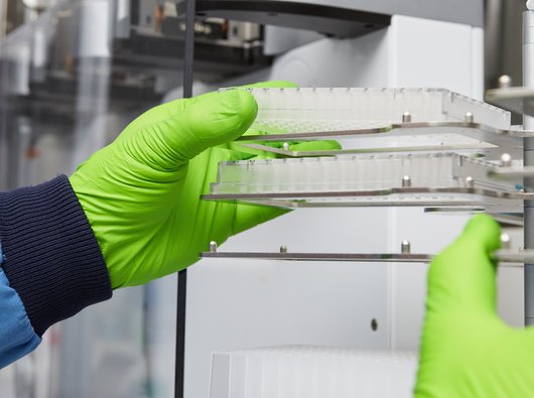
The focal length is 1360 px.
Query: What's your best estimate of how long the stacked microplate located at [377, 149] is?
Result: About 12.9 cm
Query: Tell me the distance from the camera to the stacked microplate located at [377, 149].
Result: About 61.6 cm
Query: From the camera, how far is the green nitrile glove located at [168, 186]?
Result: About 65.3 cm
